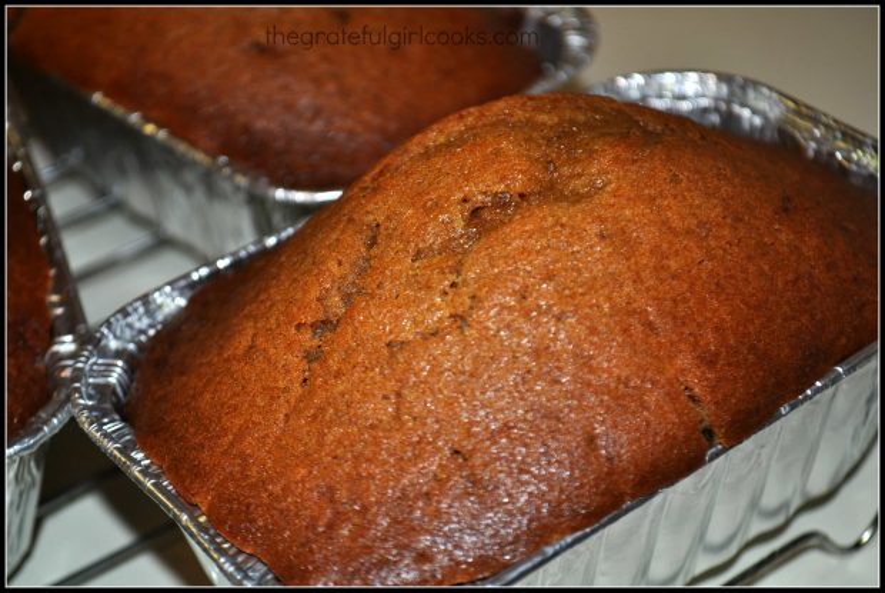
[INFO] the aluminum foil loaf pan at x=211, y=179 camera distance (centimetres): 39
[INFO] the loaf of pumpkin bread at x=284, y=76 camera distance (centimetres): 40
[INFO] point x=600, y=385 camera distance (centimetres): 30
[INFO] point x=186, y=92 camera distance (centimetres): 40
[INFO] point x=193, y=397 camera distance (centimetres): 32
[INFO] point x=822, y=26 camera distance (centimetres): 48
